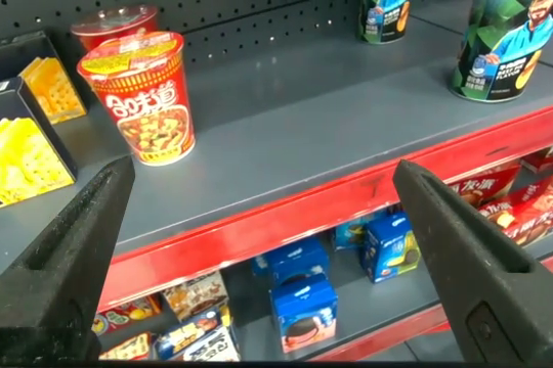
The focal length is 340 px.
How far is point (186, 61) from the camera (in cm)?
48.5
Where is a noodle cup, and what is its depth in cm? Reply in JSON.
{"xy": [113, 24], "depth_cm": 36.5}
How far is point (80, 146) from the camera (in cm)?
38.9
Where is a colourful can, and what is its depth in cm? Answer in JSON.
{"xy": [131, 71], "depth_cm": 26.1}
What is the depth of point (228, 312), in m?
0.483
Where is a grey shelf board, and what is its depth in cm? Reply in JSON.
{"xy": [315, 108], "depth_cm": 37.8}
